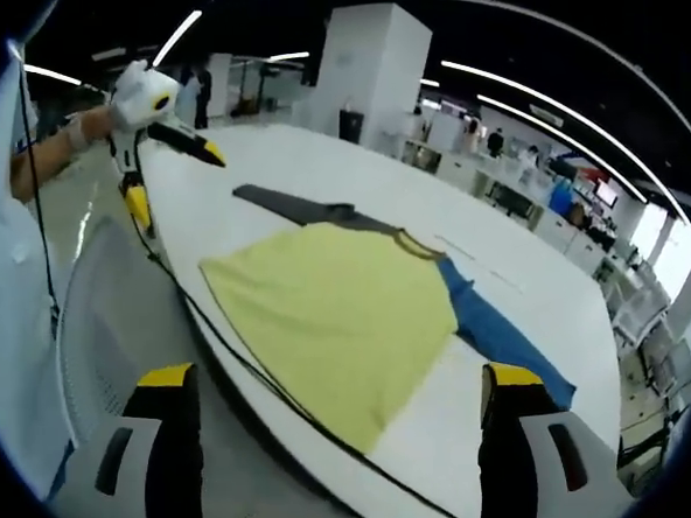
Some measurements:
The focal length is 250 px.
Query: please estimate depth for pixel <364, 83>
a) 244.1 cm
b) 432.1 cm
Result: a) 244.1 cm
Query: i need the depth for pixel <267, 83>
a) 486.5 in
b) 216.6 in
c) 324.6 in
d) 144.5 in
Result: b) 216.6 in
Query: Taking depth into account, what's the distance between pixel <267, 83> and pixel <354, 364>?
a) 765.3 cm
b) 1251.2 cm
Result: a) 765.3 cm
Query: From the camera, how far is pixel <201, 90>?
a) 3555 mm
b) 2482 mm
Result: a) 3555 mm
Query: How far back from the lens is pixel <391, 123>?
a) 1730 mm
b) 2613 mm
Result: b) 2613 mm
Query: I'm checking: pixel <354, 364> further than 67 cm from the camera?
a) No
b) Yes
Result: a) No
